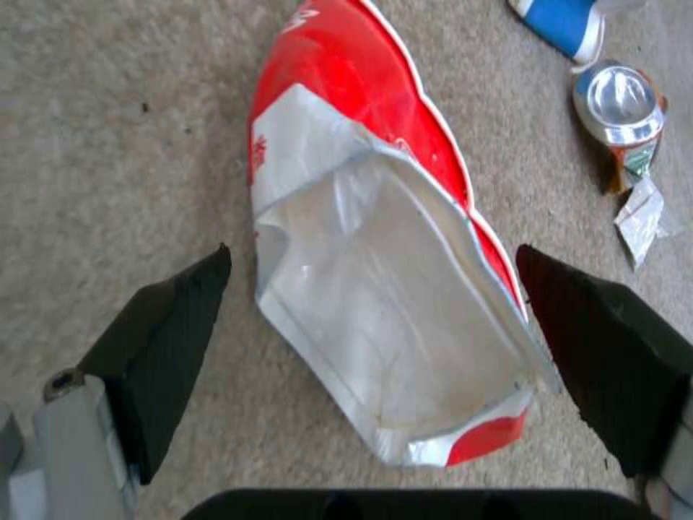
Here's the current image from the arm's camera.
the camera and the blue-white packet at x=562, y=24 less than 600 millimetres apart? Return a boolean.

true

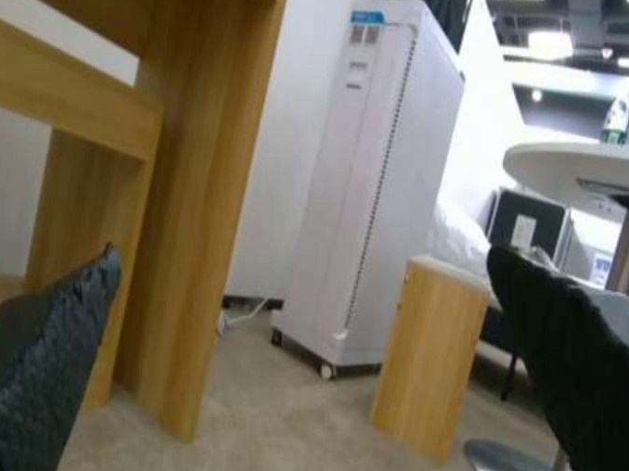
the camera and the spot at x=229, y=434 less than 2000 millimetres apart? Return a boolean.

true

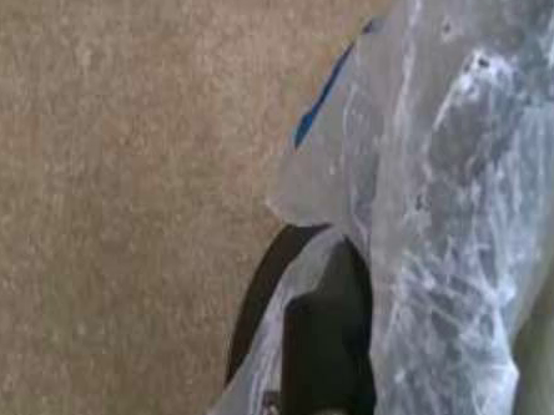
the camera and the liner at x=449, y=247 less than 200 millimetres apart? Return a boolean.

true

